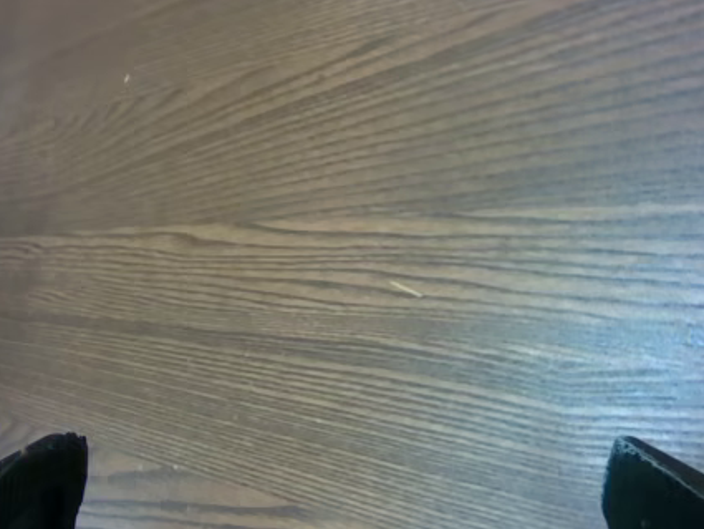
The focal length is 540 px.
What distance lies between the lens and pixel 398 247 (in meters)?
0.300

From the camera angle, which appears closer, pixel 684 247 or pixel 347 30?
pixel 684 247

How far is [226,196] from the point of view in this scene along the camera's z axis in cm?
37.8

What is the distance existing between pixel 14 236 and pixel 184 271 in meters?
0.250

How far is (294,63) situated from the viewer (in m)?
0.380

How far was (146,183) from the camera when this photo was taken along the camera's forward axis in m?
0.429

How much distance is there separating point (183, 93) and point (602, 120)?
12.56 inches

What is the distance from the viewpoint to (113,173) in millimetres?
455

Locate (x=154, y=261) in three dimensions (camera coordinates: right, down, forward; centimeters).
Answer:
(-14.8, -0.3, 40.0)

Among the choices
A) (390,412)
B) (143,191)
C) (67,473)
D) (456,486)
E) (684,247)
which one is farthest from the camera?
(143,191)

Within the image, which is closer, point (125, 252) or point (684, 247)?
point (684, 247)

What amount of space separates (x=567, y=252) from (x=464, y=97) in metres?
0.108

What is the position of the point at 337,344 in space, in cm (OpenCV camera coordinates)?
(-0.8, 4.5, 30.4)

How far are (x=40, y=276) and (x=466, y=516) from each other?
1.358ft

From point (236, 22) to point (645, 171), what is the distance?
324mm

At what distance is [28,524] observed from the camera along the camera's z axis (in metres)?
0.078

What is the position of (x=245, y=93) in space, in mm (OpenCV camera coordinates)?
(-79, -126, 397)

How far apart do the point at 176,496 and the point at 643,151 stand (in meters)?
0.325

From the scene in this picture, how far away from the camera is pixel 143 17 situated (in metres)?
0.496

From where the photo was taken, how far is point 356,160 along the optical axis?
12.98 inches

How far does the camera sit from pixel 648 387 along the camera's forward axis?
225 millimetres

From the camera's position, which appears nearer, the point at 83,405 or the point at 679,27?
the point at 679,27

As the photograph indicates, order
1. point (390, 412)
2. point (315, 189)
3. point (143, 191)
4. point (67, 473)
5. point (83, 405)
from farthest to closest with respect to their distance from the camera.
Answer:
point (143, 191)
point (83, 405)
point (315, 189)
point (390, 412)
point (67, 473)
